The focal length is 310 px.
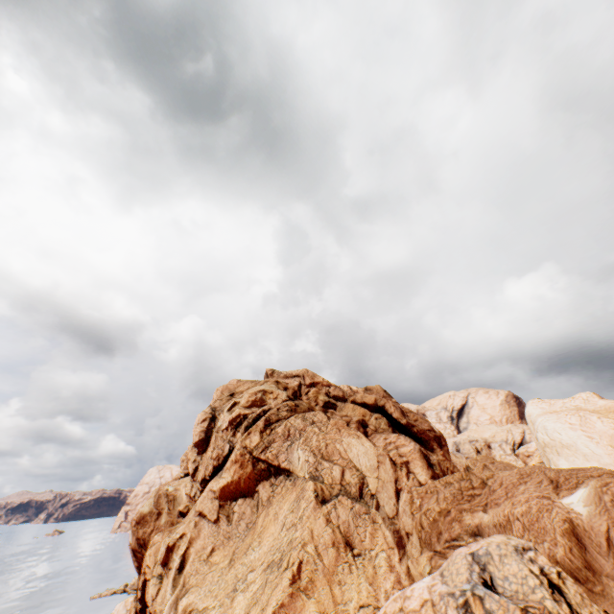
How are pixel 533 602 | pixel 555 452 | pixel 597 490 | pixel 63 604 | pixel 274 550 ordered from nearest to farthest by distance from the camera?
pixel 533 602, pixel 597 490, pixel 274 550, pixel 555 452, pixel 63 604

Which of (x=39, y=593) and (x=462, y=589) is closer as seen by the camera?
(x=462, y=589)

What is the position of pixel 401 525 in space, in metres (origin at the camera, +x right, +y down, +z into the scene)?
(7.55, 17.44, 24.53)

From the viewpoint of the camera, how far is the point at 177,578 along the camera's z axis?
2228cm

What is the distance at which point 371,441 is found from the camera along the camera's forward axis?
30359mm

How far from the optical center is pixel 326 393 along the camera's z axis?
3769 centimetres

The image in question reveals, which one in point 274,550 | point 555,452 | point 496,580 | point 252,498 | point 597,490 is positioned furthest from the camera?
point 555,452

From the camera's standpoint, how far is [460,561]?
17281mm

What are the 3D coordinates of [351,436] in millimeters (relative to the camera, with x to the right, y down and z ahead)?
(4378, 12662, 30125)

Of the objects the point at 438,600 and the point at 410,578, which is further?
the point at 410,578

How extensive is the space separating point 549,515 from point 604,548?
7.82 ft

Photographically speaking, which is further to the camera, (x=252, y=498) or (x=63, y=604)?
(x=63, y=604)

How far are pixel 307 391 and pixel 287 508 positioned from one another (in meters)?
14.7

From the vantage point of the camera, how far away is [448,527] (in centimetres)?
2225

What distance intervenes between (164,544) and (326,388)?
21.4 m

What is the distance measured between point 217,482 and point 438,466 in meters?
22.2

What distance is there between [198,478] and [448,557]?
2182cm

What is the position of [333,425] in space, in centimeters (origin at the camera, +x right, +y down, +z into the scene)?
(266, 1196, 3100)

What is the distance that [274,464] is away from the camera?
27.2m

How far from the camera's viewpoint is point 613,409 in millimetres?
28203

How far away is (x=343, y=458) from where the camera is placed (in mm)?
28031

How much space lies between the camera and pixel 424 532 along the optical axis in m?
23.7

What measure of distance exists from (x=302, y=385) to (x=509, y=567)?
2479 cm
